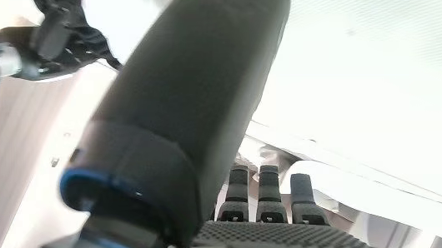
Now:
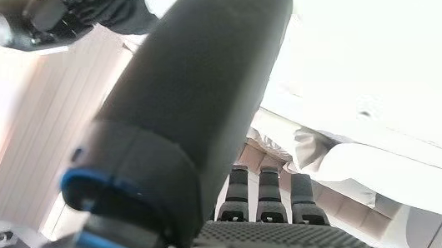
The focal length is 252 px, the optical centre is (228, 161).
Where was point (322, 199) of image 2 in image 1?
hidden
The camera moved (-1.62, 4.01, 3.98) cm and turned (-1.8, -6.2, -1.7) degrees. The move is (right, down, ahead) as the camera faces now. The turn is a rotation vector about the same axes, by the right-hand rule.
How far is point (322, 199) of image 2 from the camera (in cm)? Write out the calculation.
In image 1: hidden, so can't triangulate
Depth by eye: about 234.1 cm
